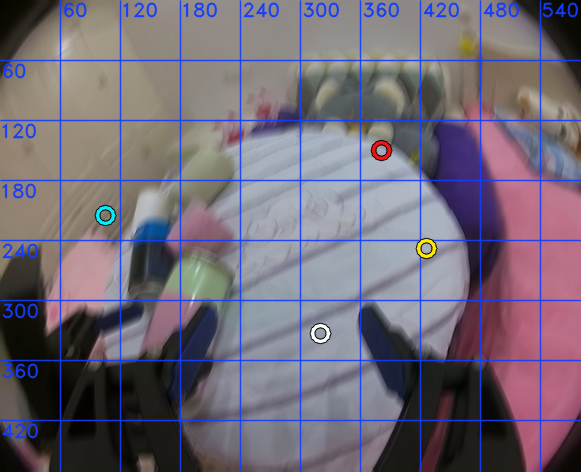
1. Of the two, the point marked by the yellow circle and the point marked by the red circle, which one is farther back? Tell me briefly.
Looks like the point marked by the red circle.
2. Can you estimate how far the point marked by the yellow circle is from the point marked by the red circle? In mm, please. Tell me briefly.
Straight line: 198 mm.
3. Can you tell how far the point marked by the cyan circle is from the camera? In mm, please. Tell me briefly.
1382 mm from the camera.
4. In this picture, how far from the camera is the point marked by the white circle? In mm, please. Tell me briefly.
Maybe 183 mm.
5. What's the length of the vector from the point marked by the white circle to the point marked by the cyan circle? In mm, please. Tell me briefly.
roughly 1960 mm
